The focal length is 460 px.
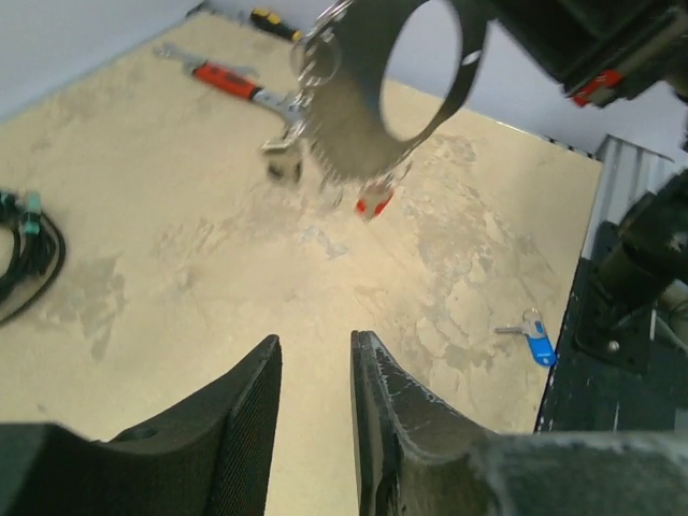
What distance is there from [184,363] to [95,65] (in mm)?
524

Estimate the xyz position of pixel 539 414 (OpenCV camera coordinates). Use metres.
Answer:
(0.177, 0.142, 0.414)

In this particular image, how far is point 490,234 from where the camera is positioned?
0.546 meters

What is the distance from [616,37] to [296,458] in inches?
13.61

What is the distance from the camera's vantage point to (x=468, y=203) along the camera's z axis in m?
0.574

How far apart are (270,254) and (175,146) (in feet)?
0.699

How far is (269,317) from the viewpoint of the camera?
1.466ft

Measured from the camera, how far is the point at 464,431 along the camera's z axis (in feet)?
0.246

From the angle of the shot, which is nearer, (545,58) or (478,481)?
(478,481)

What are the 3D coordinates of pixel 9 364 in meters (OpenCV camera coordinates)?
(-0.287, 0.092, 0.393)

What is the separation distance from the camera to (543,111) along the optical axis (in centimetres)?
70.1

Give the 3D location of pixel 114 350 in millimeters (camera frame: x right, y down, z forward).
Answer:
(-205, 83, 410)

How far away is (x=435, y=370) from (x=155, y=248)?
310 millimetres

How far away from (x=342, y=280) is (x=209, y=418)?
405 mm

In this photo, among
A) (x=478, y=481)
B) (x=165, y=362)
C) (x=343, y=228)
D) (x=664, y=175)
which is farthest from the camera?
(x=664, y=175)

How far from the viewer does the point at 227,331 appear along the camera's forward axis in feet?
1.423

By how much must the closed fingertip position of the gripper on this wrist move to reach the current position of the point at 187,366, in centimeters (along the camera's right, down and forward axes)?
(-13.2, 7.0, 26.1)

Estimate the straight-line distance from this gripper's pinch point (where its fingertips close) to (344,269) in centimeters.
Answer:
34.4

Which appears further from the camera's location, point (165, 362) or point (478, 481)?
point (165, 362)

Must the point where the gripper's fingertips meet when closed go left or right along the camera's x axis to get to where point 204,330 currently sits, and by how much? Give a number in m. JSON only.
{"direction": "left", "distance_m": 0.123}

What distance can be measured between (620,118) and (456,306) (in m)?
0.422

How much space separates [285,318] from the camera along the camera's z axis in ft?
1.472

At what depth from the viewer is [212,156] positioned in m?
0.582

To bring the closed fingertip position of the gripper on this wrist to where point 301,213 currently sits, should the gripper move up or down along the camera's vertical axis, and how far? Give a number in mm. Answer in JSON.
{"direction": "up", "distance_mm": 77}

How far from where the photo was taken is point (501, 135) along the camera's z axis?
0.671 metres

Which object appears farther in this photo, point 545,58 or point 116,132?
point 116,132

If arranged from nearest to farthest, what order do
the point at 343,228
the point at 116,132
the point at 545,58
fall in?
1. the point at 545,58
2. the point at 343,228
3. the point at 116,132
